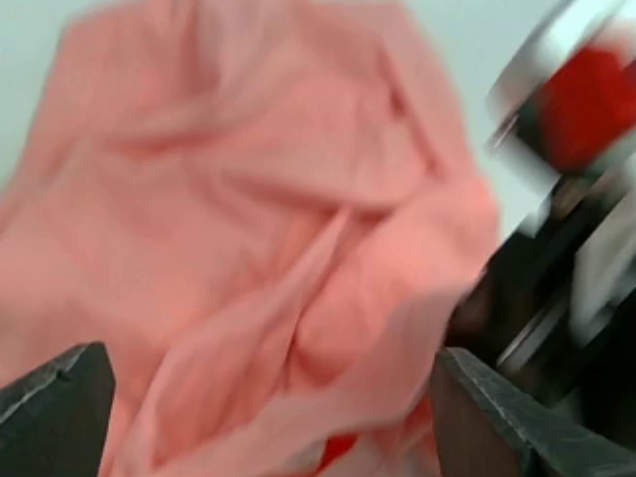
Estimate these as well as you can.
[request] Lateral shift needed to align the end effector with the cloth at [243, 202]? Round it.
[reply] 2 cm to the left.
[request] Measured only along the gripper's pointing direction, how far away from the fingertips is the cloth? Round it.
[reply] ~19 cm.
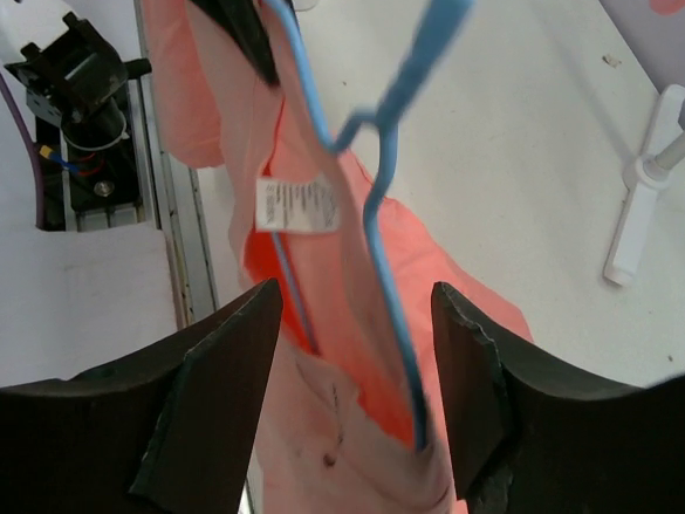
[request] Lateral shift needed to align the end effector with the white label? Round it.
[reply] 3 cm to the left.
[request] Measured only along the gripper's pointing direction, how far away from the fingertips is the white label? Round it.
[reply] ~5 cm.
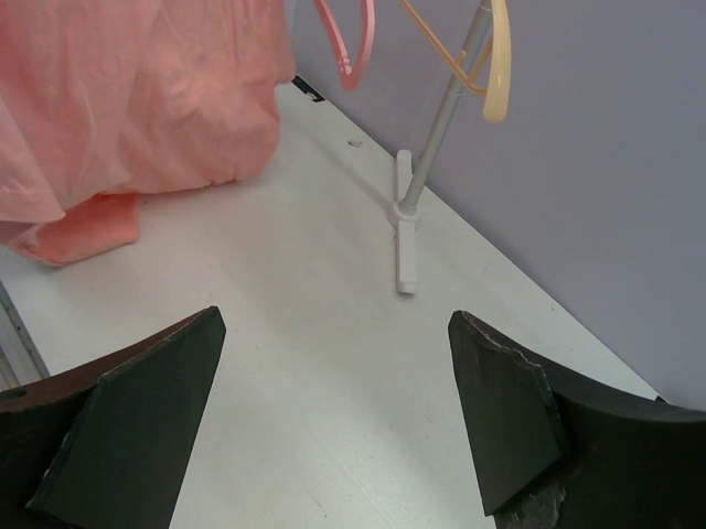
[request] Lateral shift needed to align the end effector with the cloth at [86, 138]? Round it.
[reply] 28 cm to the left.
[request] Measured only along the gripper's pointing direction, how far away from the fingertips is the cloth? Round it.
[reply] ~31 cm.
